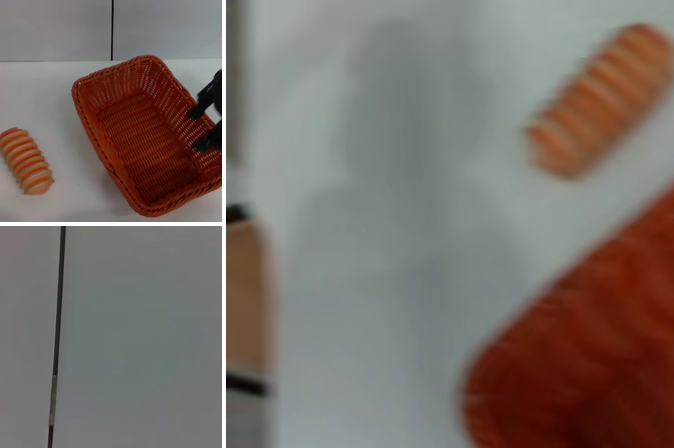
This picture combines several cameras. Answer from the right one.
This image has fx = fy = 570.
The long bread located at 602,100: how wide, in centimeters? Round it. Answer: 6 centimeters
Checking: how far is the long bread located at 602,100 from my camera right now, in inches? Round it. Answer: 17 inches
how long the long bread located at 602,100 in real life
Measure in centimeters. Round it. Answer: 14 centimeters
